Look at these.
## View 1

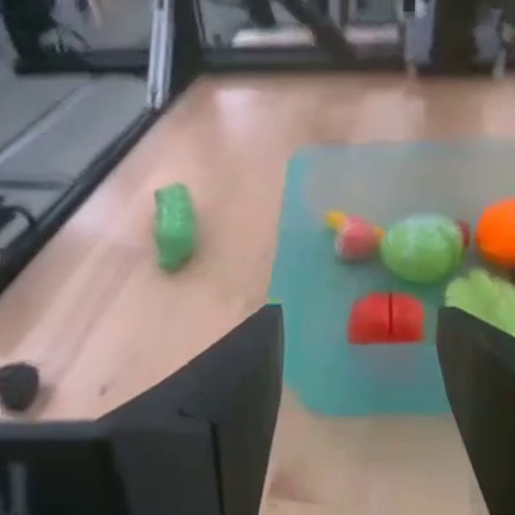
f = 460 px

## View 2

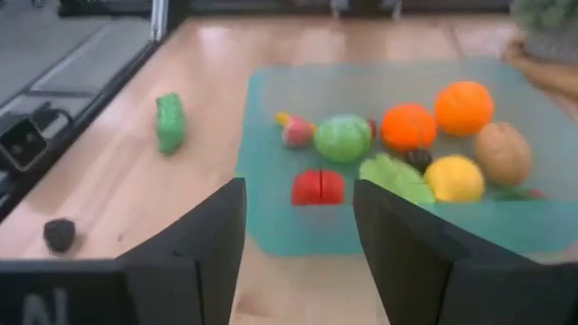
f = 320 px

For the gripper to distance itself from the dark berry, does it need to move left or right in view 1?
right
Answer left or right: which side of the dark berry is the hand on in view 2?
right
